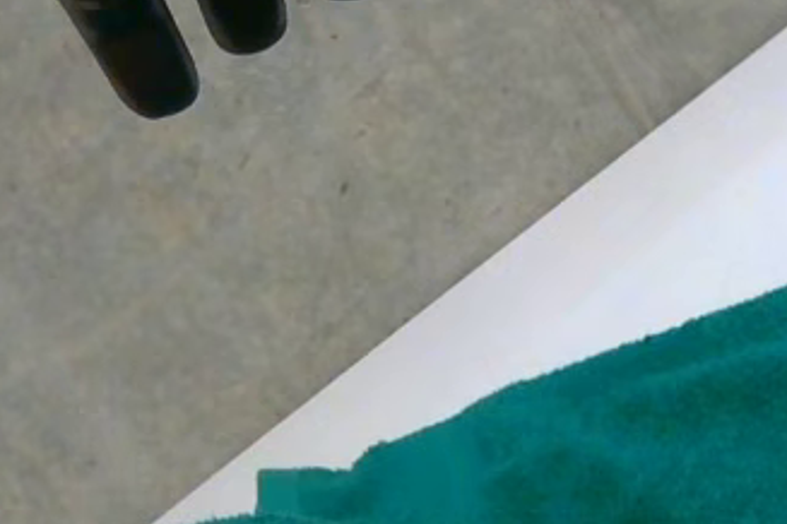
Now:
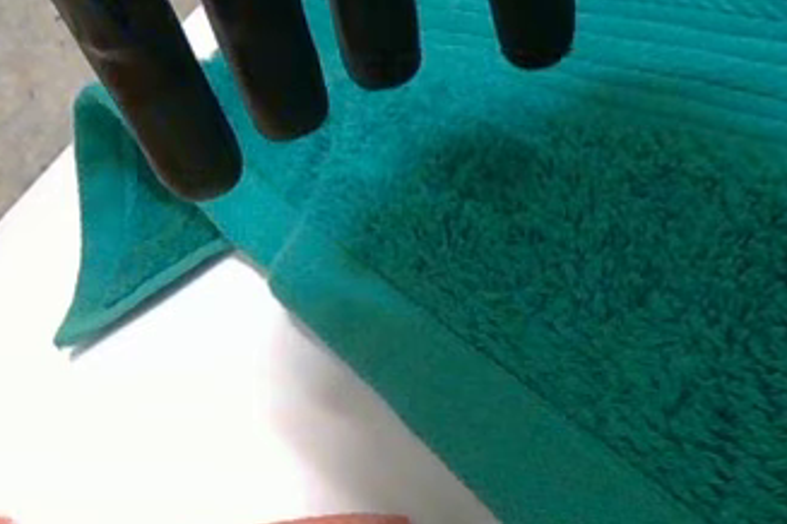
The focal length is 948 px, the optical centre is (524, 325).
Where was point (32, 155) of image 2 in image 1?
[400, 308]
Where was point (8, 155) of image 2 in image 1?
[382, 305]
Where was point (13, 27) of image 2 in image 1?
[412, 205]
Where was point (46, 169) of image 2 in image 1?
[409, 321]
